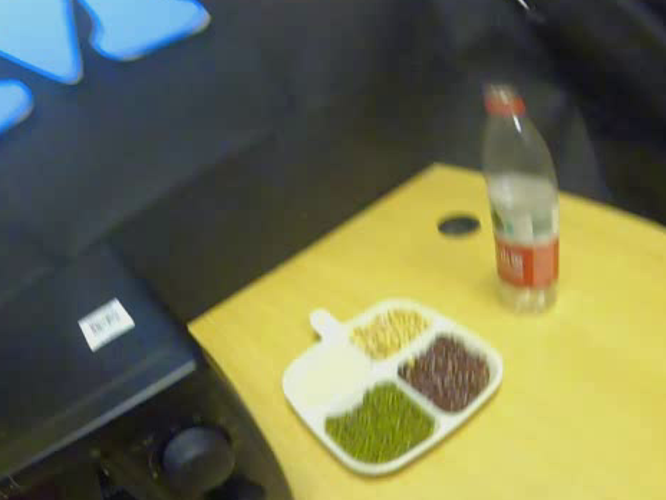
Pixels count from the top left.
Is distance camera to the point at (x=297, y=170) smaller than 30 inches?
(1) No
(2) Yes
2
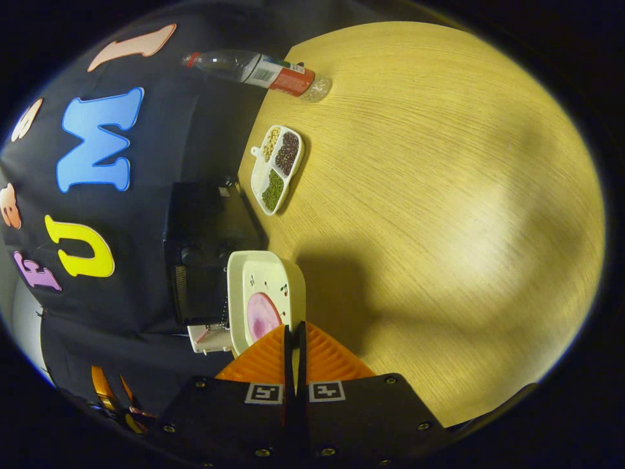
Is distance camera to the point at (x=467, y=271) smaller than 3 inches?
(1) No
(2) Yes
1
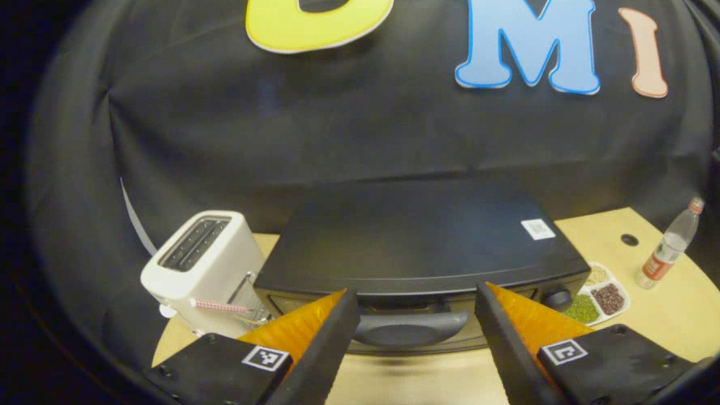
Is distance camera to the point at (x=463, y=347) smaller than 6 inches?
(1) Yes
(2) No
2
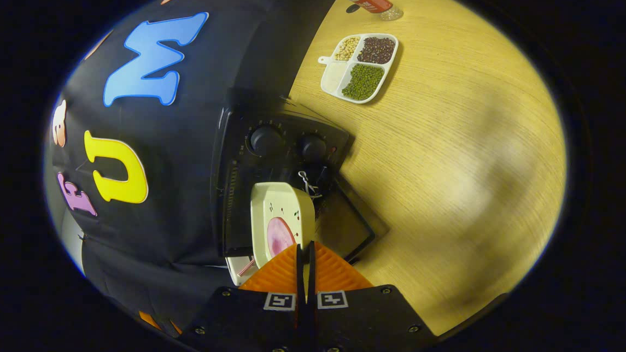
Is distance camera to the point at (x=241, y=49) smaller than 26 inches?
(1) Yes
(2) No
1
